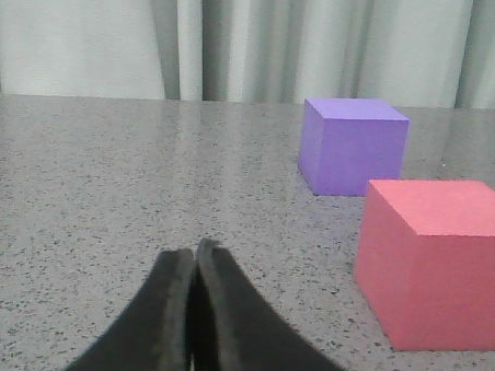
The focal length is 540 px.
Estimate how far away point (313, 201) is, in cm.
39.1
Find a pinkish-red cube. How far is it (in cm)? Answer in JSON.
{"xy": [448, 266], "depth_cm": 22.9}
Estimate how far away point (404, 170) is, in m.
0.456
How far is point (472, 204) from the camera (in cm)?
25.4
